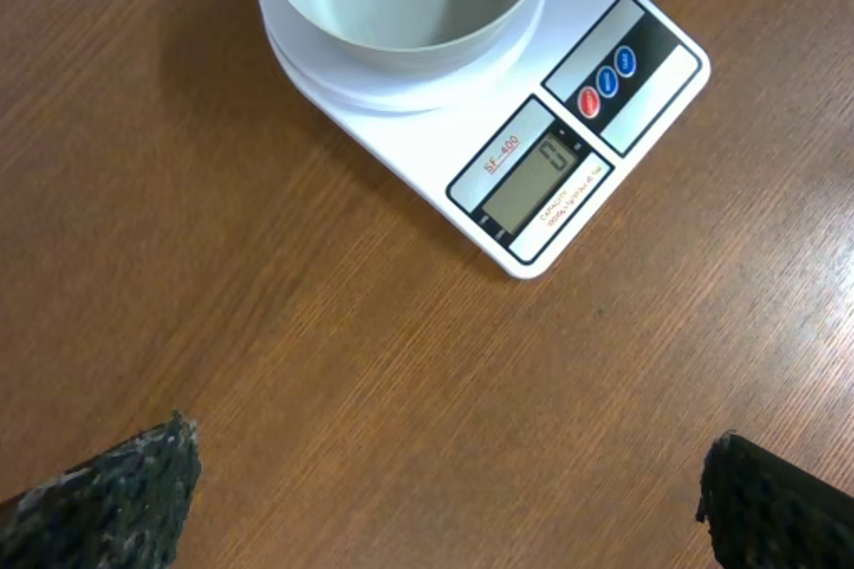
Does the extended centerline of the gripper come within 1.2 centimetres of the scale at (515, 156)?
A) No
B) Yes
Answer: A) No
